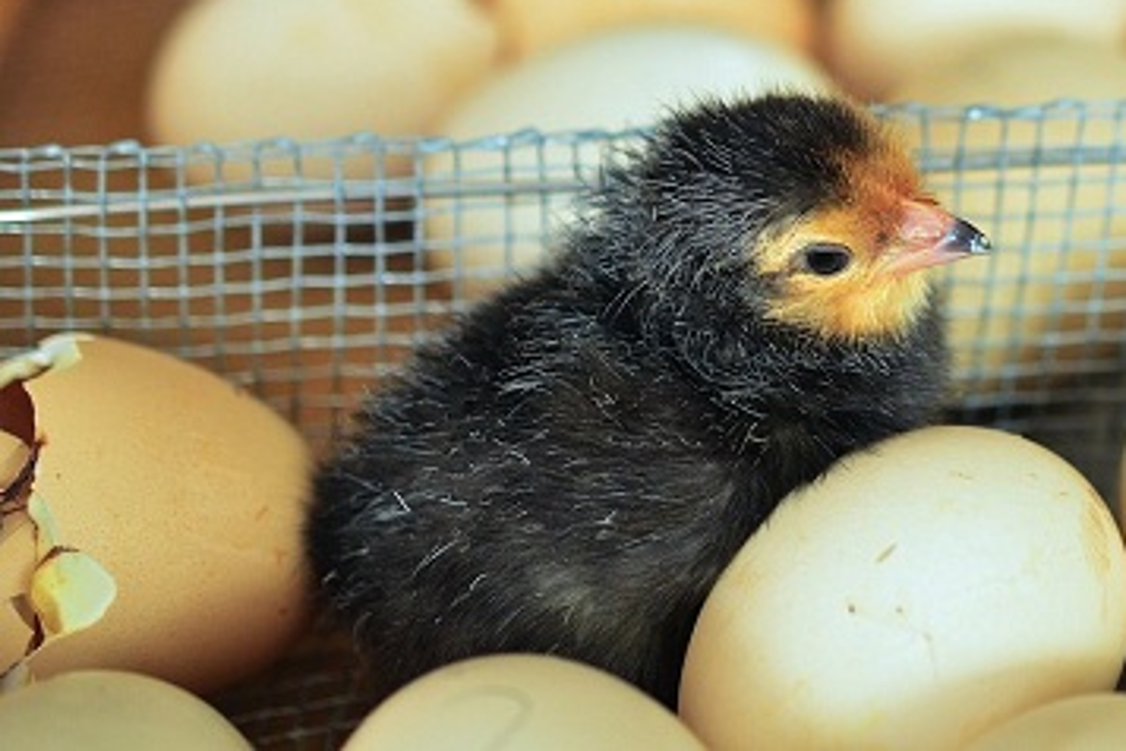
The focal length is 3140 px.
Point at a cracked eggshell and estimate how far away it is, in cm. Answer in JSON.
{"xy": [329, 36], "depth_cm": 44.6}
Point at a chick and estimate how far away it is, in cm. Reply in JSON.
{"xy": [641, 399], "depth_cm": 34.7}
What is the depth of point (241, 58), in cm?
44.3
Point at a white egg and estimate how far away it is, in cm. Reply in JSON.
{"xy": [575, 105], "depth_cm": 40.9}
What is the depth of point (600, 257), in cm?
35.4
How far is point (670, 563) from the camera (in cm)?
34.4
